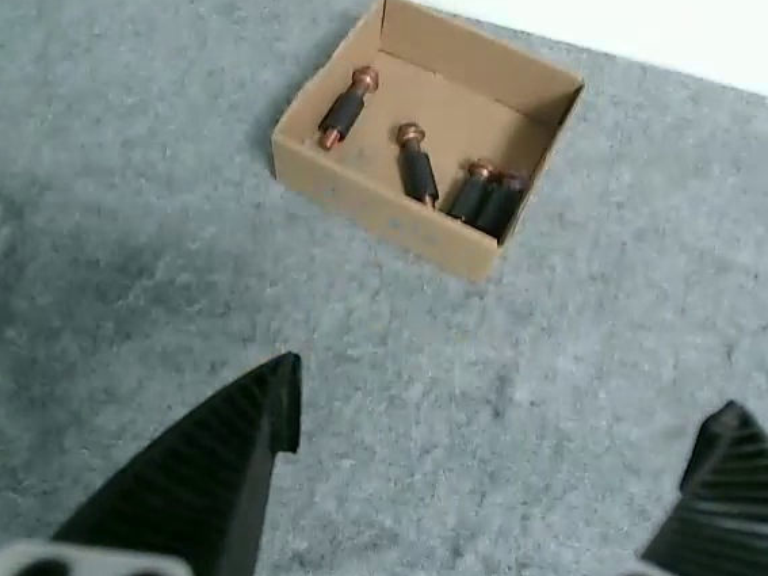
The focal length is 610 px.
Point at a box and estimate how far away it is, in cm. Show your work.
Location: (375, 209)
Endpoints: (315, 74), (533, 183)
Apparent span = √((533 − 315)² + (183 − 74)²) = 244 px
True span ≈ 15.9 cm
Distance = focal length × true span / apparent span = 610 × 15.9 / 244 = 39.8 cm
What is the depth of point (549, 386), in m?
0.36
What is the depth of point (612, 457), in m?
0.34
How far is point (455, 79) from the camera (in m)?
0.45
